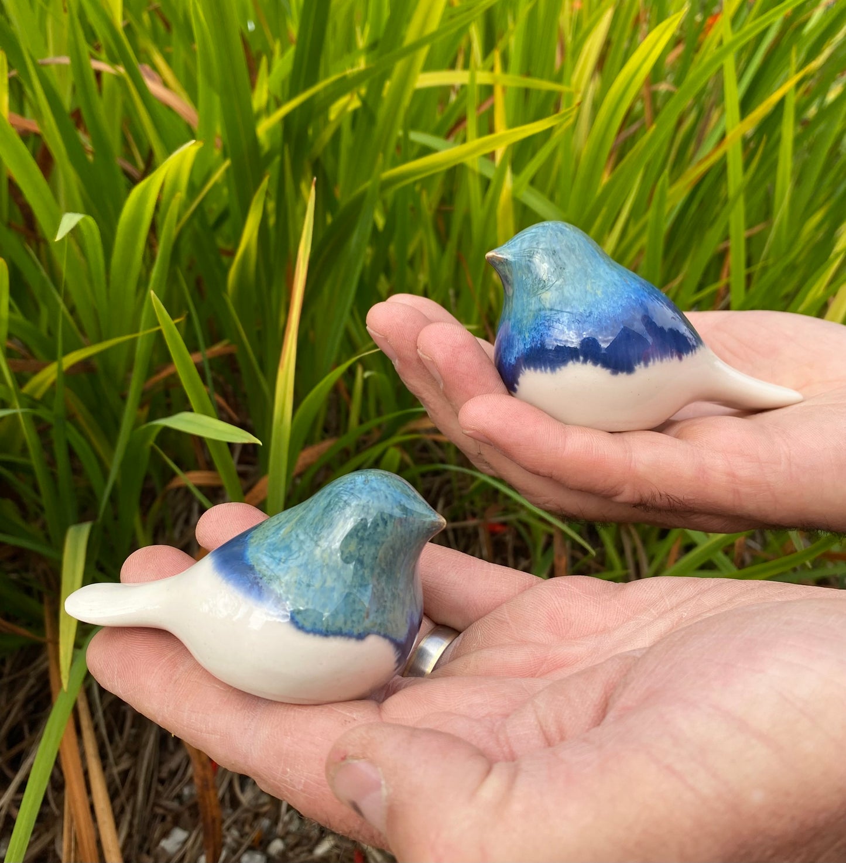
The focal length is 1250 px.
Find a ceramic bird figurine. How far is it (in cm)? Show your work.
Location: (295, 595)
Edge pixels: (72, 615), (443, 524)
Apparent size = √((443 - 72)² + (615 - 524)²) = 382 px
Real size ≈ 9.0 cm
Distance = focal length · real size / apparent size = 1250 · 9.0 / 382 = 29.5 cm
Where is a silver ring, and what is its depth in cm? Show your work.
Location: (429, 651)
Edge pixels: (407, 677), (451, 627)
Apparent size = √((451 - 407)² + (677 - 627)²) = 67 px
Real size ≈ 1.8 cm
Distance = focal length · real size / apparent size = 1250 · 1.8 / 67 = 33.6 cm
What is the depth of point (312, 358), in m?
0.394
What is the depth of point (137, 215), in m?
0.325
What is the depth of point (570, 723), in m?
0.268
